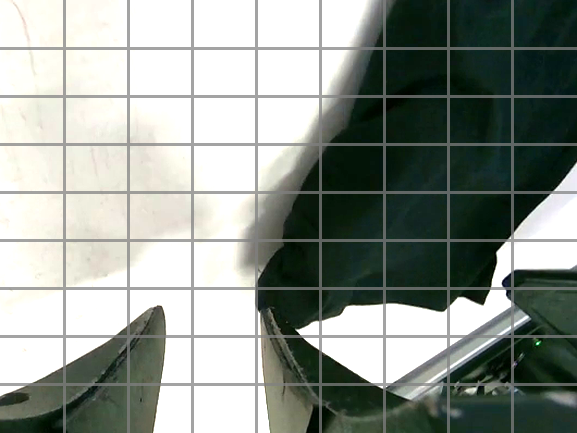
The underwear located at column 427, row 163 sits 102 millimetres from the gripper's fingertips.
